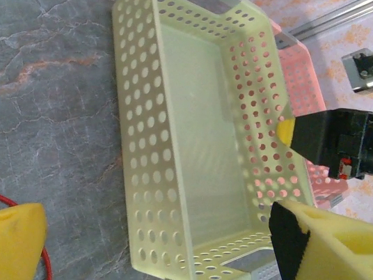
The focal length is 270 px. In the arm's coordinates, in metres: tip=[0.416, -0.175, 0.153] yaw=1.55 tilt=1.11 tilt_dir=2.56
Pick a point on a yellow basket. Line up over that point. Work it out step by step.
Yellow basket: at (142, 120)
Where the gripper would land: (11, 224)
Error right in the picture ≈ 0.072 m
Error up in the picture ≈ 0.082 m
Picture right, in the arm's axes = (cos(yaw), sin(yaw)) = (cos(1.55), sin(1.55)) = (0.021, 1.000)
Picture up, in the arm's axes = (-sin(yaw), cos(yaw)) = (-1.000, 0.021)
Move = error right × picture right + error up × picture up = 0.072 × (0.021, 1.000) + 0.082 × (-1.000, 0.021) = (-0.080, 0.074) m
New position = tip + move = (0.416, -0.175) + (-0.080, 0.074) = (0.336, -0.101) m
Length of the move = √((-0.080)² + 0.074²) = 0.109 m
Already lined up (within 0.02 m)? 0.109 ≥ 0.02, so no
